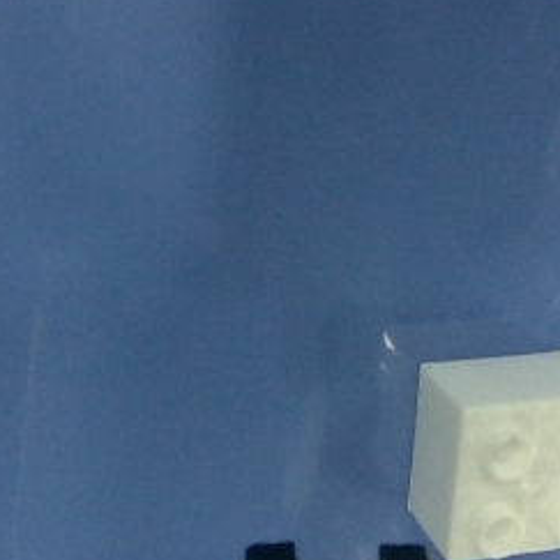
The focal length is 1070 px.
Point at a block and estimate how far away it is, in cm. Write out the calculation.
Position in the image: (517, 432)
Opposite edges: (513, 358), (513, 554)
Span in pixels = 554 − 358 = 196 px
True span ≈ 3.6 cm
Depth = focal length × true span ÷ span in pixels = 1070 × 3.6 ÷ 196 = 19.7 cm
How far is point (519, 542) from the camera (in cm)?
19.5
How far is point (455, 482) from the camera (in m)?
0.189
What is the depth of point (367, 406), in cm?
20.2
